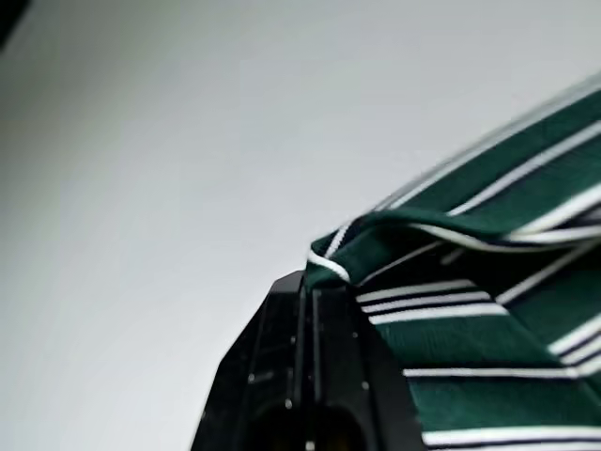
<question>How far back from the lens is the spot at column 248, row 384 in centimeters?</question>
<answer>5.7</answer>
<question>Does the camera see the spot at column 334, row 288 at a greater distance than the spot at column 403, row 423? Write 1 for yes and 0 for no.</question>
<answer>1</answer>
<question>How far does the spot at column 247, row 329 sit from the spot at column 269, row 340 in centimeters?</question>
<answer>0.6</answer>
<question>How far is the spot at column 334, row 288 from the spot at column 248, row 384 in centimeters?</question>
<answer>3.4</answer>
<question>How far back from the lens is the spot at column 255, row 396 in centimeters?</question>
<answer>5.5</answer>
<question>How much distance separates the camera from the spot at column 247, row 329 in centimeters?</question>
<answer>6.7</answer>
<question>What depth does the camera see the spot at column 218, row 372 at in centimeters?</question>
<answer>5.9</answer>
<question>Length of the straight line joining the spot at column 255, row 396 and the spot at column 218, row 372 in centimeters?</question>
<answer>1.0</answer>
